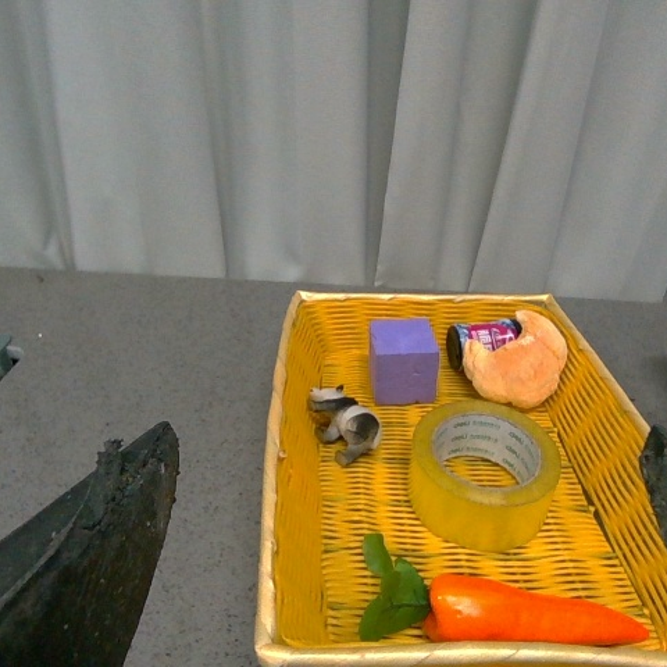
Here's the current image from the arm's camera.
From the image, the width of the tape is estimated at 10.0cm.
